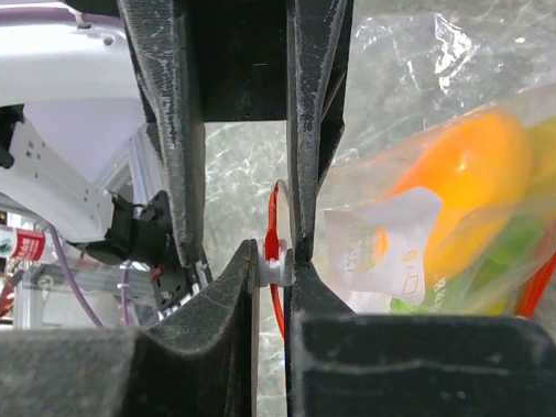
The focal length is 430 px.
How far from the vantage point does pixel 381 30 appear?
52.2 cm

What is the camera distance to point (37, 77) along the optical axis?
1.036 ft

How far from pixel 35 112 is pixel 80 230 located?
1.162 ft

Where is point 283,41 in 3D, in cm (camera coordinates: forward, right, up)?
(16.0, 0.2, 6.3)

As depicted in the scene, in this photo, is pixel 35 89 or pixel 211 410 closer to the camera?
pixel 211 410

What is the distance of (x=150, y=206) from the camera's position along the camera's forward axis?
2.399 ft

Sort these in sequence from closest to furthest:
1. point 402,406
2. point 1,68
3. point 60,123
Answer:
point 402,406 < point 1,68 < point 60,123

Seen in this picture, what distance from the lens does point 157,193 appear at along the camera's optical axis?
740mm

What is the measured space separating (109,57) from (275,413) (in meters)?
0.38

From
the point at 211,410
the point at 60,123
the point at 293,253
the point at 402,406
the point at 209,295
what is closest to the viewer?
the point at 402,406

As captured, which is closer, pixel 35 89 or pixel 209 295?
pixel 209 295

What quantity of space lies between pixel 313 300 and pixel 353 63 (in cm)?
49.8

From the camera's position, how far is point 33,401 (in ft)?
0.10

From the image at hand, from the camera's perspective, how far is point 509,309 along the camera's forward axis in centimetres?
33.0

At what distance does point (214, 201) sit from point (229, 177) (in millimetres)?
43

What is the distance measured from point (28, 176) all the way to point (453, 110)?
16.88 inches

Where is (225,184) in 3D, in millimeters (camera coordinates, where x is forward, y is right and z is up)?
(639, -77, 36)

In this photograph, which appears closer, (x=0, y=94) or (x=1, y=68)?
(x=1, y=68)

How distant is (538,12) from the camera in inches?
15.61

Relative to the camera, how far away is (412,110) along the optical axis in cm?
46.1

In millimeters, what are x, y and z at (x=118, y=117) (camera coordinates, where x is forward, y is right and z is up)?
(832, -304, 175)

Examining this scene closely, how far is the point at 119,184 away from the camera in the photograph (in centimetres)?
89.0
